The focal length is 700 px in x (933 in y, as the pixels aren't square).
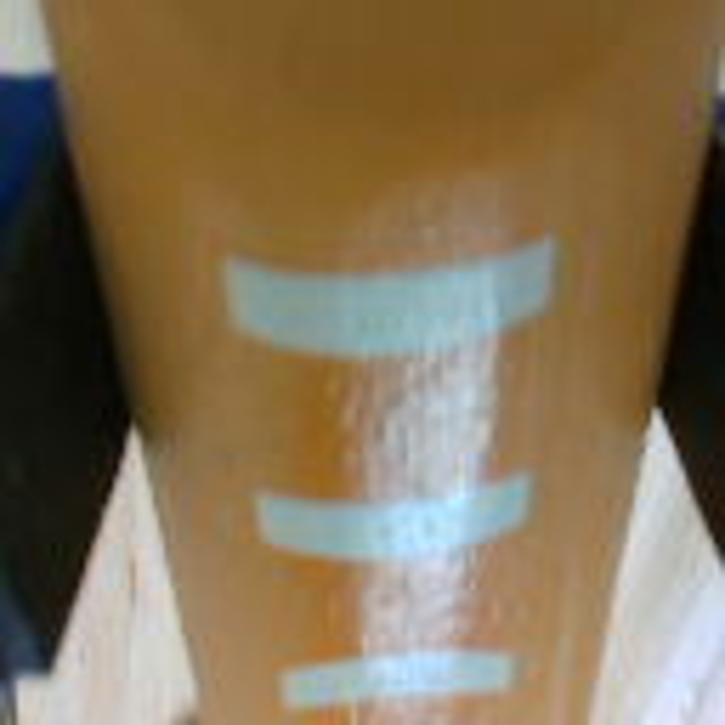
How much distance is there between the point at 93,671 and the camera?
1.461 ft

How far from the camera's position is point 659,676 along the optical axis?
0.546 metres

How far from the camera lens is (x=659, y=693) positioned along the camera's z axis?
0.553m

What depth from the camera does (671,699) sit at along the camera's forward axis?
555 mm

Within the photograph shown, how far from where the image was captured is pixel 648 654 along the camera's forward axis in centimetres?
53.5
